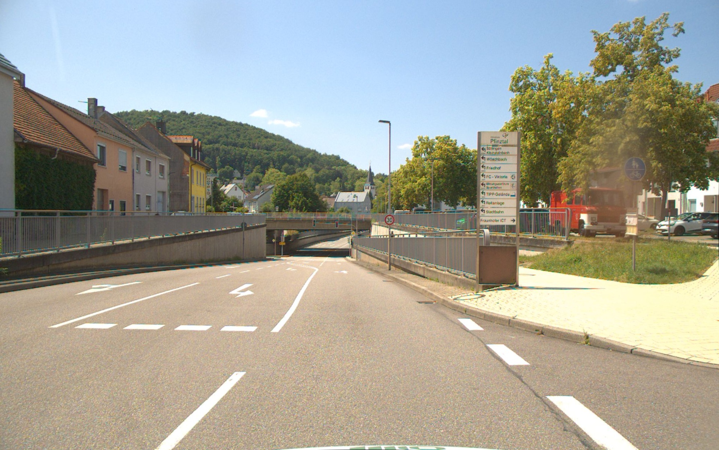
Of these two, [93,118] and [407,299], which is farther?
[93,118]

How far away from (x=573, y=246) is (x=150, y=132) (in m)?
59.8

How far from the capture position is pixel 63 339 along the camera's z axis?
27.6ft

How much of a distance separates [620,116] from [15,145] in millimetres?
27719

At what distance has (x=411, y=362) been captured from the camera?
24.0 feet

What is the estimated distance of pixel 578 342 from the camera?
868 cm

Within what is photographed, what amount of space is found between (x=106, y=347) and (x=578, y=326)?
685cm

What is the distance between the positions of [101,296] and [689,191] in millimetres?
45511

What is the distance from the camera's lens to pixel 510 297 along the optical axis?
1324cm

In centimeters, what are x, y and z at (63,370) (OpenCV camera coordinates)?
(-324, 152, 649)

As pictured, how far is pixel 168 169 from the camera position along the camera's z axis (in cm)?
6167

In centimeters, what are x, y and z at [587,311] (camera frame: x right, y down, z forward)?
(395, 152, 1076)

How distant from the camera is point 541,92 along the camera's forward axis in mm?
32215

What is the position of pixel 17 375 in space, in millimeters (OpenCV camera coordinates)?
(-3620, 1534, 6296)

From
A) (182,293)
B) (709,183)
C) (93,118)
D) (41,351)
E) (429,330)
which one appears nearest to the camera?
(41,351)

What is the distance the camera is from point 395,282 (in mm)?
23659

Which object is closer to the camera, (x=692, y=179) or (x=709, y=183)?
(x=692, y=179)

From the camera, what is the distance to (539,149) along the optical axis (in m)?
32.0

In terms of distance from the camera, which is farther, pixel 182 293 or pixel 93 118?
pixel 93 118

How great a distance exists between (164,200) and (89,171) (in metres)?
22.2

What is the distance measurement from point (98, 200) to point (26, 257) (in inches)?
1023

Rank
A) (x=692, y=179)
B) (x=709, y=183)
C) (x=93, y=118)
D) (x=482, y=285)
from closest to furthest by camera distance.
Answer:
(x=482, y=285) < (x=692, y=179) < (x=709, y=183) < (x=93, y=118)

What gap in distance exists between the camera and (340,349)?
8.08m
